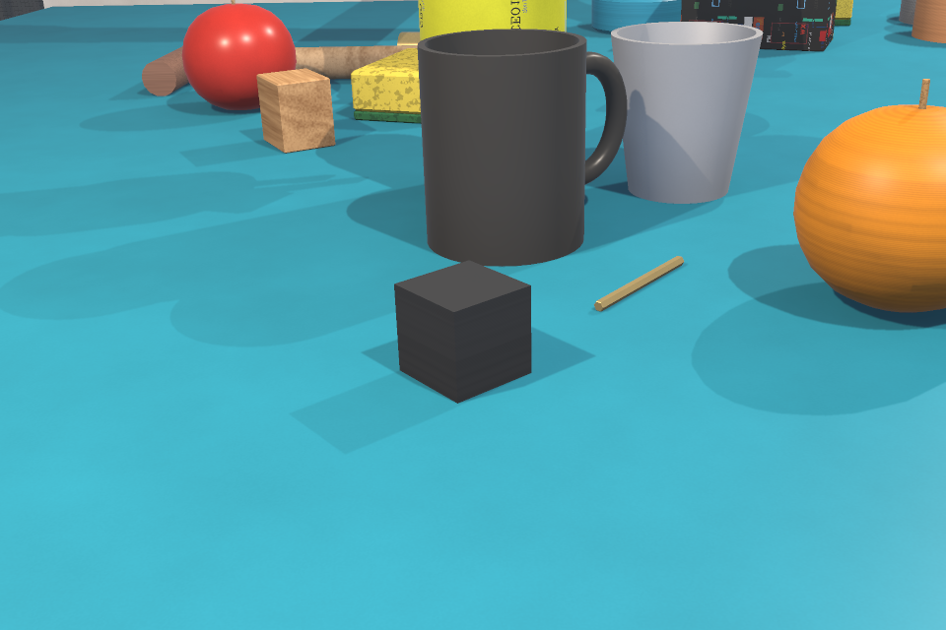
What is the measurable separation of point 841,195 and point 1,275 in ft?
1.124

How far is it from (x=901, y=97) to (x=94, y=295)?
1.801 feet

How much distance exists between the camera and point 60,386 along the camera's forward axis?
348 mm

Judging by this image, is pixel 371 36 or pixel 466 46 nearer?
pixel 466 46

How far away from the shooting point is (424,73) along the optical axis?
1.397ft

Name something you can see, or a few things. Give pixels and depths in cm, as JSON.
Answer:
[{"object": "cup", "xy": [684, 105], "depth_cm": 48.2}, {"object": "block", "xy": [296, 109], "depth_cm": 61.3}]

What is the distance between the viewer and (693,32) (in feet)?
1.737

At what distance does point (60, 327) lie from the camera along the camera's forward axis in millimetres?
393

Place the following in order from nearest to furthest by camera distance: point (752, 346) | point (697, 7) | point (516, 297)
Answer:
1. point (516, 297)
2. point (752, 346)
3. point (697, 7)

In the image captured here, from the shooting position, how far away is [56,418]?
32.7cm

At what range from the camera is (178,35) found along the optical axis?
1.072 m

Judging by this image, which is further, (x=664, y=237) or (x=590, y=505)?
(x=664, y=237)

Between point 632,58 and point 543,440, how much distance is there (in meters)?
0.244

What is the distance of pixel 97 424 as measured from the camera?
32.3 centimetres

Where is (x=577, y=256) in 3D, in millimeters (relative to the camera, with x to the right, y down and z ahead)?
(45, -25, 446)

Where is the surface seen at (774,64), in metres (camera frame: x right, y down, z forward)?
(0.242, -0.201, 0.831)

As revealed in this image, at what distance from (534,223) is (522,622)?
8.90 inches

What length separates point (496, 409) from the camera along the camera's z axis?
12.76 inches
